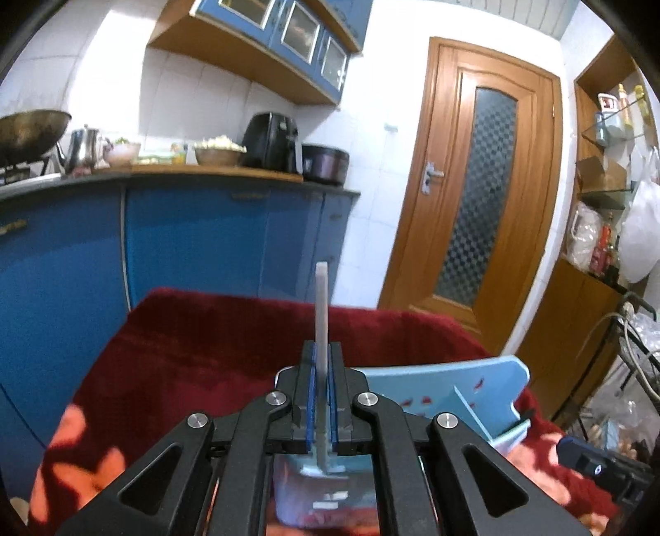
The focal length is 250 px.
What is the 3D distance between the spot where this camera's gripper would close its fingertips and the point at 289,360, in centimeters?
16.9

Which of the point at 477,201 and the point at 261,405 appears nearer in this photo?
the point at 261,405

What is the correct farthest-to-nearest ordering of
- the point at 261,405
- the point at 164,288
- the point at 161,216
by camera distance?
the point at 161,216 > the point at 164,288 > the point at 261,405

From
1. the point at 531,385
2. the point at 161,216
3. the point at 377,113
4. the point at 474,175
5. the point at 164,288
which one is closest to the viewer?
the point at 164,288

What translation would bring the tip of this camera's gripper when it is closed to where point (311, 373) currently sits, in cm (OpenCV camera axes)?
(-0.5, 0.0, -3.8)

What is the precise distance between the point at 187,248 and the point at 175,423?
0.46 meters

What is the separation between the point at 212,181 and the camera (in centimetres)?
52.9

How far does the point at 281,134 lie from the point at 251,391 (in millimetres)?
1014

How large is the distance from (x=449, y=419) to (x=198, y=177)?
1.964 ft

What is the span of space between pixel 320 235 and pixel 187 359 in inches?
39.33

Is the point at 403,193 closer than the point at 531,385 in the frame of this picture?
No

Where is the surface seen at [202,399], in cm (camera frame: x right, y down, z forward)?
(-11.4, 11.0, 20.1)

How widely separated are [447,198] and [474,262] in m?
0.38

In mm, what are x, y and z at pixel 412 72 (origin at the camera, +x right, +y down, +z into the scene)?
(512, -1219, 1036)

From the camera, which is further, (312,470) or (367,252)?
(367,252)

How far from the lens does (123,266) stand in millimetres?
391

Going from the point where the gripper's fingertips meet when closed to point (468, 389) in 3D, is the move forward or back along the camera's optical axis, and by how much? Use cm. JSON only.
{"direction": "forward", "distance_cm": 3.2}

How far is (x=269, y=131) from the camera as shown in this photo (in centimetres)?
89.8

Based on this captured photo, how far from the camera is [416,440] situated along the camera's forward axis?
0.204 ft

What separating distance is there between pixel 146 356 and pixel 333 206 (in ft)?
3.62

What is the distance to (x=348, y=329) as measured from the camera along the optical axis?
1.236ft

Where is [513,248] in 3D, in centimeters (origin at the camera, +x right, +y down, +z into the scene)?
(102.4, -18.4, 109.8)

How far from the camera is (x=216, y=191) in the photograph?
0.55m

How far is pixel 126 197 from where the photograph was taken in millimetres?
348

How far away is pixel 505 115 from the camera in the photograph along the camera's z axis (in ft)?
2.96

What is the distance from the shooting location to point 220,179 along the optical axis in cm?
54.9

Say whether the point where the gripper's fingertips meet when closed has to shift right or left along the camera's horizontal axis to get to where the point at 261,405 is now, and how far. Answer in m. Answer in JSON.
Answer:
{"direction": "left", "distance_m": 0.019}
